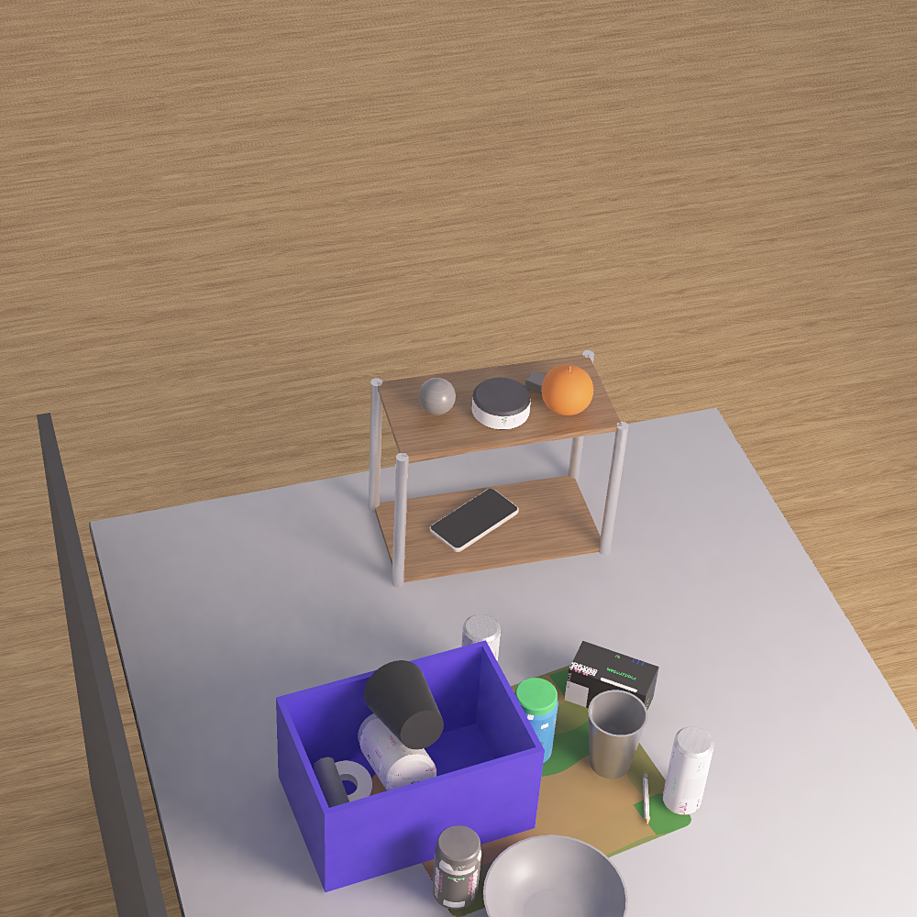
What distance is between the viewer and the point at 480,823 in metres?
2.442

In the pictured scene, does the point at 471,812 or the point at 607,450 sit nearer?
the point at 471,812

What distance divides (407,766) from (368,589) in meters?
0.476

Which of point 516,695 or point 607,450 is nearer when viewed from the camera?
point 516,695

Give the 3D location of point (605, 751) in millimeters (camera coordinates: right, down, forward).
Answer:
(201, 401, 2519)

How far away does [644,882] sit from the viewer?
244.7 cm

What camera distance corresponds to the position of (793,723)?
2.658m

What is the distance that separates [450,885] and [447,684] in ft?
0.968

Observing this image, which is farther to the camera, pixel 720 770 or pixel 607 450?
pixel 607 450

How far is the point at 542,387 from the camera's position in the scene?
270.4 centimetres

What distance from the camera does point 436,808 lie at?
237.9cm

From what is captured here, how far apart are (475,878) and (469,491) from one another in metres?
0.770

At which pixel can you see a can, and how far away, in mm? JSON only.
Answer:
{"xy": [501, 403], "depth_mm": 2681}

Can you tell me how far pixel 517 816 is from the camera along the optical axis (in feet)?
8.088

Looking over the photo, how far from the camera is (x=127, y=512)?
385.2 centimetres

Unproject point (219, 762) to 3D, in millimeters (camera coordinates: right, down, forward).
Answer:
(-332, 422, 2558)

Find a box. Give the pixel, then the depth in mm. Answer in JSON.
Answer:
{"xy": [608, 675], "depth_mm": 2613}

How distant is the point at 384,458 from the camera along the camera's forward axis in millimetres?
4010

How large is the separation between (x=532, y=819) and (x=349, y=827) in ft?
0.924
